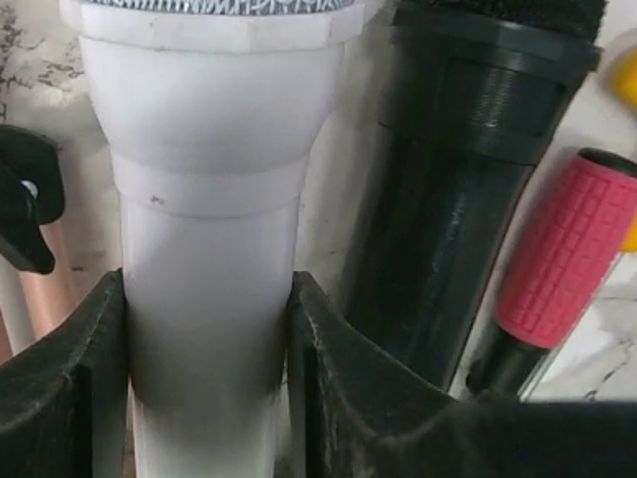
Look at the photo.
Say the depth of the black microphone at x=488, y=102. (Unit: m)
=> 0.142
Say the depth of the red-handled screwdriver at x=568, y=248. (Unit: m)
=> 0.180
Say the depth of the white microphone at x=212, y=51. (Unit: m)
=> 0.089
Say the depth of point x=540, y=20. (Unit: m)
=> 0.136
Say the depth of point x=623, y=73. (Unit: m)
=> 0.180
